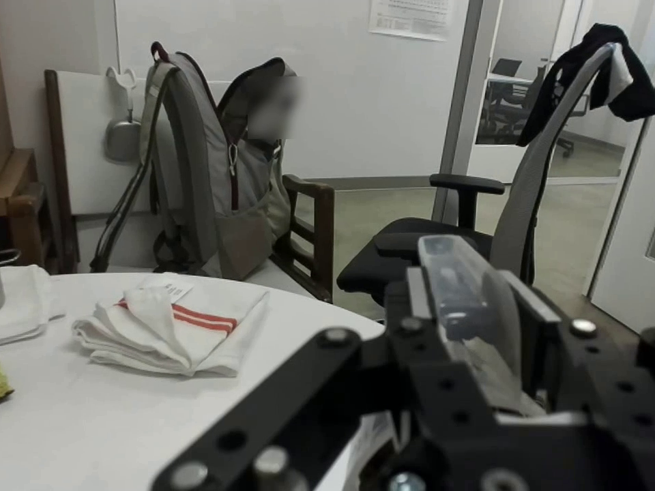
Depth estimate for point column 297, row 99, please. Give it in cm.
approx. 93.6 centimeters
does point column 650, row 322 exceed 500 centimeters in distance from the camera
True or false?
false
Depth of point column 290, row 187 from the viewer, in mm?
approx. 1121 millimeters
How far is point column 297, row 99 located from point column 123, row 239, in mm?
approx. 588 millimeters
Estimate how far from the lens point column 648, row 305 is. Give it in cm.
approx. 227.4 centimeters
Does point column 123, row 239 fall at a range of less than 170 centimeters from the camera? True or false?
true
